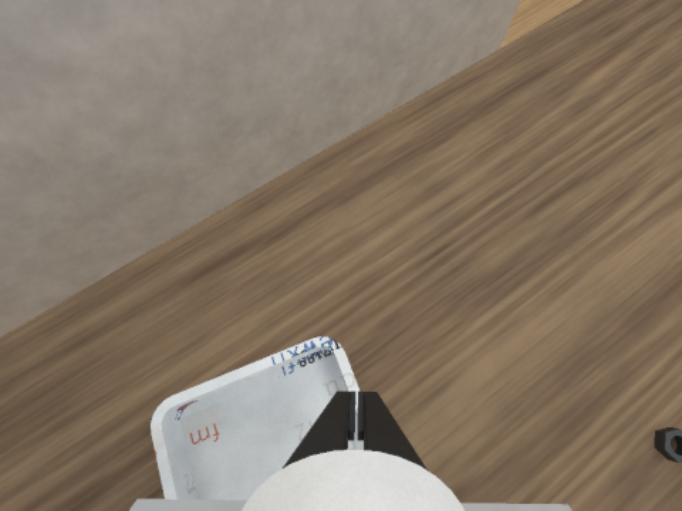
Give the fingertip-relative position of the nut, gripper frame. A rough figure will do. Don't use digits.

Right by nineteen centimetres; down by six centimetres; forward by five centimetres

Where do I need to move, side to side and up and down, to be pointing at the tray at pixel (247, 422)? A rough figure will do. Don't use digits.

Left by six centimetres; down by five centimetres

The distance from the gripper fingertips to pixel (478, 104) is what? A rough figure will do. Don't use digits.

Twenty-five centimetres

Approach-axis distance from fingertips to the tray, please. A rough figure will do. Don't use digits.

Five centimetres

